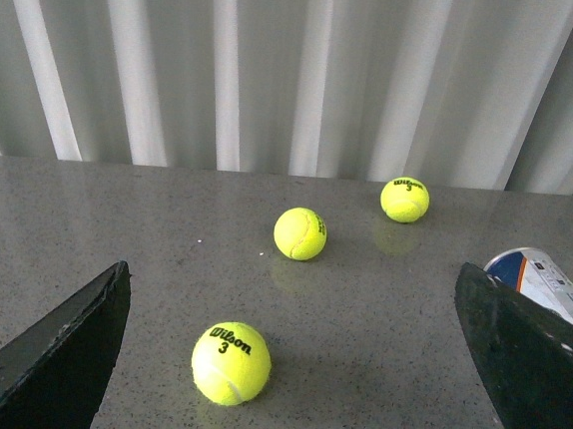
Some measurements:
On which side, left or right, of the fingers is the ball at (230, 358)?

left

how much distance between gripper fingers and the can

359 millimeters

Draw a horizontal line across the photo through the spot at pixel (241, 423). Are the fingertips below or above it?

above

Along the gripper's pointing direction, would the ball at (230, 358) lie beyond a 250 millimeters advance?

no

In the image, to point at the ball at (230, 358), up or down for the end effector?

down

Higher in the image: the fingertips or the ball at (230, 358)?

the fingertips

